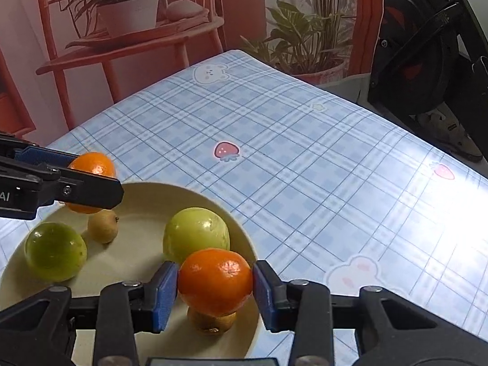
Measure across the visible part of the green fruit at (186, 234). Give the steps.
Actual span ≈ 4.2 cm
Endpoints: (163, 242), (225, 223)
Apparent span = √((225 − 163)² + (242 − 223)²) = 65 px
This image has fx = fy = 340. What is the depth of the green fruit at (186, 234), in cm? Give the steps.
Depth = focal length × actual span / apparent span = 340 × 4.2 / 65 = 22.0 cm
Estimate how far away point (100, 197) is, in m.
0.179
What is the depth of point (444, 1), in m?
0.697
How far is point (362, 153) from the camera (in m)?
0.326
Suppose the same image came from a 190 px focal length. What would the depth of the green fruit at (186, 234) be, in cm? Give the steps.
Depth = focal length × actual span / apparent span = 190 × 4.2 / 65 = 12.3 cm
